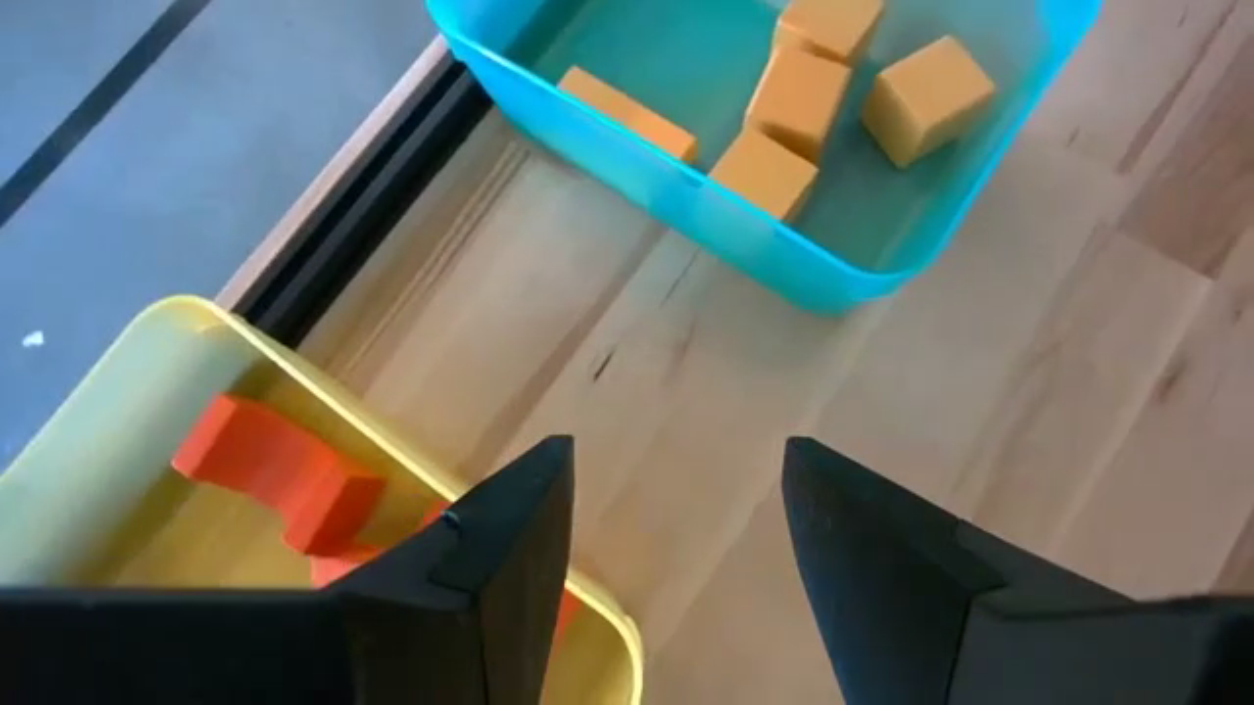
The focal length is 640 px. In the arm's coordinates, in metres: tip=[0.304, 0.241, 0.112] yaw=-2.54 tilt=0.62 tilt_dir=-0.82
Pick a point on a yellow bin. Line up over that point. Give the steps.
Yellow bin: at (110, 521)
Spot straight below the gripper: (698, 501)
Error right in the picture ≈ -0.216 m
Error up in the picture ≈ -0.008 m
Picture right, in the arm's axes = (cos(yaw), sin(yaw)) = (cos(-2.54), sin(-2.54)) = (-0.824, -0.566)
Picture up, in the arm's axes = (-sin(yaw), cos(yaw)) = (0.566, -0.824)
Move = error right * picture right + error up * picture up = -0.216 * (-0.824, -0.566) + (-0.008) * (0.566, -0.824) = (0.173, 0.129) m
Target = tip + move = (0.304, 0.241) + (0.173, 0.129) = (0.477, 0.370) m
Length of the move = sqrt(0.173^2 + 0.129^2) = 0.216 m
Already lined up (within 0.02 m)? 0.216 >= 0.02, so no
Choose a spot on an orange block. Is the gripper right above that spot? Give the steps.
Orange block: at (249, 453)
Spot straight below the gripper: (698, 501)
Error right in the picture ≈ -0.157 m
Error up in the picture ≈ 0.015 m
Picture right, in the arm's axes = (cos(yaw), sin(yaw)) = (cos(-2.54), sin(-2.54)) = (-0.824, -0.566)
Picture up, in the arm's axes = (-sin(yaw), cos(yaw)) = (0.566, -0.824)
Move = error right * picture right + error up * picture up = -0.157 * (-0.824, -0.566) + 0.015 * (0.566, -0.824) = (0.138, 0.077) m
Target = tip + move = (0.304, 0.241) + (0.138, 0.077) = (0.442, 0.318) m
Length of the move = sqrt(0.138^2 + 0.077^2) = 0.158 m
Lined up (within 0.02 m)? 0.158 >= 0.02, so no
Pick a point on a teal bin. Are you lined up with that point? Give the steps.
Teal bin: at (676, 49)
Spot straight below the gripper: (698, 501)
Error right in the picture ≈ -0.003 m
Error up in the picture ≈ 0.188 m
Picture right, in the arm's axes = (cos(yaw), sin(yaw)) = (cos(-2.54), sin(-2.54)) = (-0.824, -0.566)
Picture up, in the arm's axes = (-sin(yaw), cos(yaw)) = (0.566, -0.824)
Move = error right * picture right + error up * picture up = -0.003 * (-0.824, -0.566) + 0.188 * (0.566, -0.824) = (0.109, -0.153) m
Target = tip + move = (0.304, 0.241) + (0.109, -0.153) = (0.413, 0.088) m
Length of the move = sqrt(0.109^2 + (-0.153)^2) = 0.188 m
Lined up (within 0.02 m)? 0.188 >= 0.02, so no
